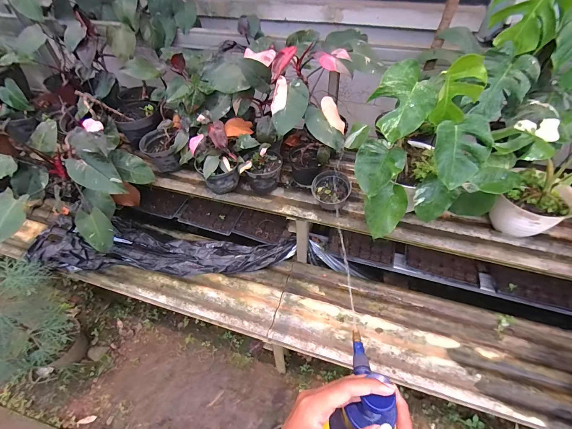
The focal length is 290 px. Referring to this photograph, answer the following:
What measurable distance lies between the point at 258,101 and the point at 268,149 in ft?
0.88

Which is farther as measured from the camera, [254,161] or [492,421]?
[492,421]

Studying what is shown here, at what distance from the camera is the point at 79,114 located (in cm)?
130.7

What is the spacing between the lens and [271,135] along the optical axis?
110.1 centimetres

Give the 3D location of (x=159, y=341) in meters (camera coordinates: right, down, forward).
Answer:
(-0.650, 0.650, 1.492)

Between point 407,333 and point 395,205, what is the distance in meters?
0.51

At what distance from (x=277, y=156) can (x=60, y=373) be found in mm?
1435

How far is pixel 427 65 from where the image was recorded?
1.03 metres

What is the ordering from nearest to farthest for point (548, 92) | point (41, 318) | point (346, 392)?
point (346, 392) < point (548, 92) < point (41, 318)

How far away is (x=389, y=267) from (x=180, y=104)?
42.50 inches

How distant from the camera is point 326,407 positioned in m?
0.26

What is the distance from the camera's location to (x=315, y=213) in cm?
103.7

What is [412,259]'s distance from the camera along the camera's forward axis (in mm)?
1209

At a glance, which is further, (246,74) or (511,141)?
(246,74)

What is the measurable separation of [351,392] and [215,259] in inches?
42.41

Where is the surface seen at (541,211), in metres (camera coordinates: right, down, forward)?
(0.766, -0.008, 0.872)

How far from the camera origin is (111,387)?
1360 mm

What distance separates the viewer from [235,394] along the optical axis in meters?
1.33

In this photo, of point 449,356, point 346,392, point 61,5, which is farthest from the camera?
point 61,5

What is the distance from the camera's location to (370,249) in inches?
48.47

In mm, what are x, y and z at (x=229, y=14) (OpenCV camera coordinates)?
(-290, -1030, 1493)

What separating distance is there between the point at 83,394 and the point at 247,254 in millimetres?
1011
